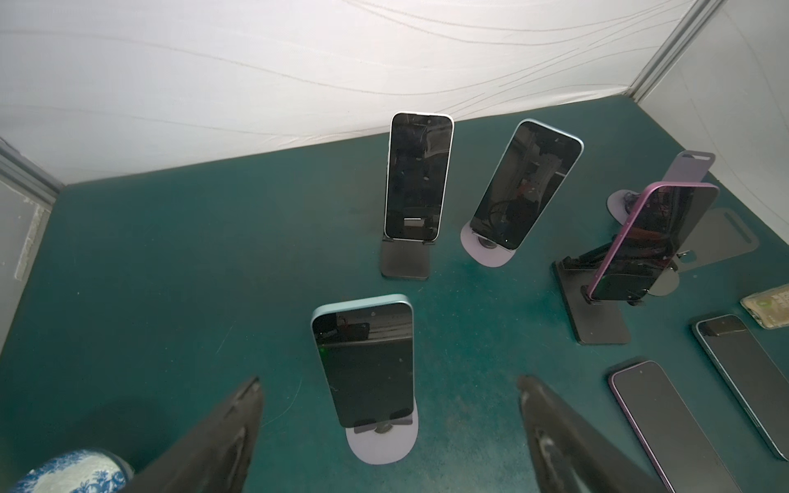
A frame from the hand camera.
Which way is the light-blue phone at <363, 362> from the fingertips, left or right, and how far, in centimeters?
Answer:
My estimate is 1.8 centimeters left.
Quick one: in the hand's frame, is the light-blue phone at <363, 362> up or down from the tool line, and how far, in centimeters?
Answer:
You'd move 8.9 centimeters down.
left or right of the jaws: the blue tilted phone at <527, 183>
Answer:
Pretty sure it's right.
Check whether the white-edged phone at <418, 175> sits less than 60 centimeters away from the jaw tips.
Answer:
Yes.
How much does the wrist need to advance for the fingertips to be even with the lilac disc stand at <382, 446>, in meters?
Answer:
0.112 meters from the fingertips.
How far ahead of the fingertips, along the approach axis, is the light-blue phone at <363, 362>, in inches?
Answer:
3.5 inches along the approach axis.
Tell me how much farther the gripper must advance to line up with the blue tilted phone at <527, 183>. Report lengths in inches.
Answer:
About 10.0 inches, forward only.
